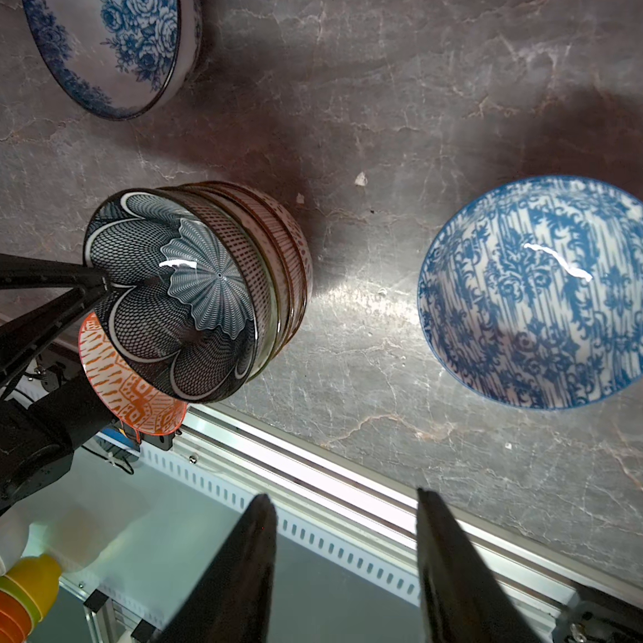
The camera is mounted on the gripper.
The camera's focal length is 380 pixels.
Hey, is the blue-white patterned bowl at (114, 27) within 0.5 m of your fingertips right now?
Yes
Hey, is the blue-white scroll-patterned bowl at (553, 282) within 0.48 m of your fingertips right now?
Yes
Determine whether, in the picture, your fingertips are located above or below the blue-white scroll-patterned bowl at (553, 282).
Below
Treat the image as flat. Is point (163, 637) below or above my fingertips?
Below
